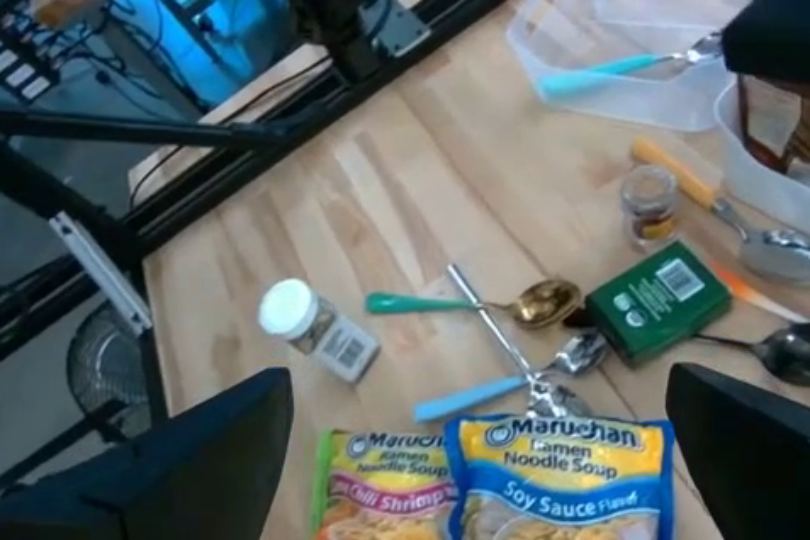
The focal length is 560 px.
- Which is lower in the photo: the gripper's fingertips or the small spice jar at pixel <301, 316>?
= the gripper's fingertips
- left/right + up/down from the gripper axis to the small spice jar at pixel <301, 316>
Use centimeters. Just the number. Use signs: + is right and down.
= [-11.1, +9.3]
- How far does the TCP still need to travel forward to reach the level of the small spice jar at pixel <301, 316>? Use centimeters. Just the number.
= 27.2
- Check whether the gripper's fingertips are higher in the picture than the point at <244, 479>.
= yes
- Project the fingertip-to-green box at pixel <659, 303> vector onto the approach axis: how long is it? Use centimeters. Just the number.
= 25.9
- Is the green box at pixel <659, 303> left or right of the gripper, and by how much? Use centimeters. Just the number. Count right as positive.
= +13.9
